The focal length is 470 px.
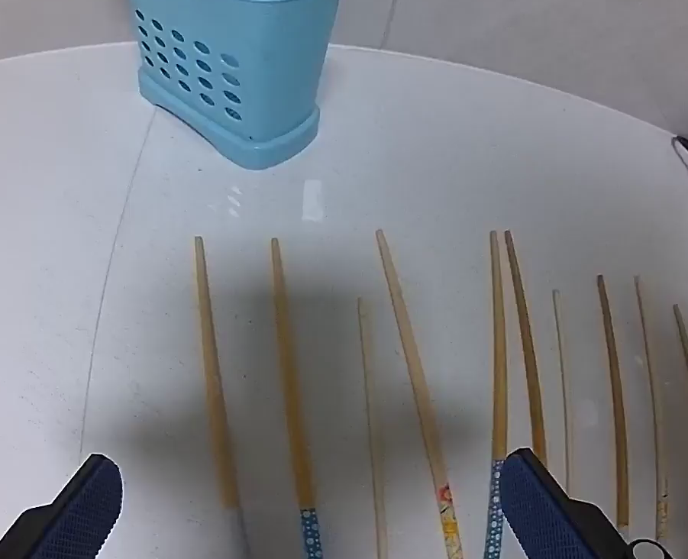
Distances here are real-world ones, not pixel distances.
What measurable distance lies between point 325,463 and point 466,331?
0.121 metres

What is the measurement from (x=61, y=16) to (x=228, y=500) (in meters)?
0.449

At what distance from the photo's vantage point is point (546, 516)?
0.080m

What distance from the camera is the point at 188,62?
280 millimetres

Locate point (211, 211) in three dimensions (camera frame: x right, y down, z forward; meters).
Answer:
(-0.087, -0.046, 0.300)

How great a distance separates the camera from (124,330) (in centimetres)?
24.9

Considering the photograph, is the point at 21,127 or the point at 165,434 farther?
the point at 21,127

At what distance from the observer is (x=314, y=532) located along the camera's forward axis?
0.212 metres

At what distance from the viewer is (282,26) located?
22.9 cm

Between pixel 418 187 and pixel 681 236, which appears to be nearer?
pixel 418 187

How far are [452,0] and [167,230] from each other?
0.333 metres

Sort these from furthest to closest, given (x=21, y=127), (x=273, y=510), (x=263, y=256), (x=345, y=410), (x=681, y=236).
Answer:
(x=681, y=236) → (x=21, y=127) → (x=263, y=256) → (x=345, y=410) → (x=273, y=510)

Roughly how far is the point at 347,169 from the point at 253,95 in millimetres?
95

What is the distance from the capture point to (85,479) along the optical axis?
0.267 ft

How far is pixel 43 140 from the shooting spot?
31.3cm

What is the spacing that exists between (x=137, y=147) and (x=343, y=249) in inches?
6.88

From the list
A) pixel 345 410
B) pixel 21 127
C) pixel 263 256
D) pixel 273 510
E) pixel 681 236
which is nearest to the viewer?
pixel 273 510

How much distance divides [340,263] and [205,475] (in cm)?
15.2

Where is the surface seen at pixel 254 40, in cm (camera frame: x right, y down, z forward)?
(-4.6, -13.4, 23.4)

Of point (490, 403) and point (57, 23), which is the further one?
point (57, 23)

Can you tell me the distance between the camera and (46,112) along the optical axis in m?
0.330

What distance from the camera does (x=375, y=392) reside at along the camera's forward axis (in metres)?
0.257

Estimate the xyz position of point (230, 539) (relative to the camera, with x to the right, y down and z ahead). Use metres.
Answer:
(-0.055, 0.128, 0.203)
